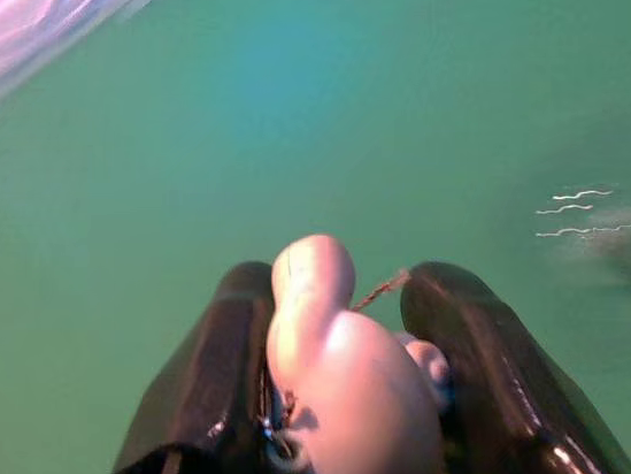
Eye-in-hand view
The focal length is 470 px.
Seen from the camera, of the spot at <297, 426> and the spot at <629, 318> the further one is the spot at <629, 318>.
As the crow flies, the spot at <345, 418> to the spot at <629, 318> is 10.2 centimetres.
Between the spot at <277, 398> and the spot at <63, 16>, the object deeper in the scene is the spot at <63, 16>.
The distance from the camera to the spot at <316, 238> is 8.1 centimetres.
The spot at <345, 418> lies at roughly 6.0 centimetres from the camera.
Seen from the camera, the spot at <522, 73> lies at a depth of 13.0 centimetres.
